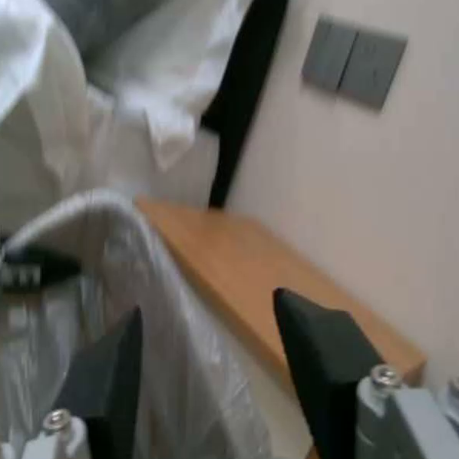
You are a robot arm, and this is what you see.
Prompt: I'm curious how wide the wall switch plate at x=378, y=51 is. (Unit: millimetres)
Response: approx. 83 millimetres

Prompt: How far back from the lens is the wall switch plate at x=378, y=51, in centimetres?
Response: approx. 63.7 centimetres

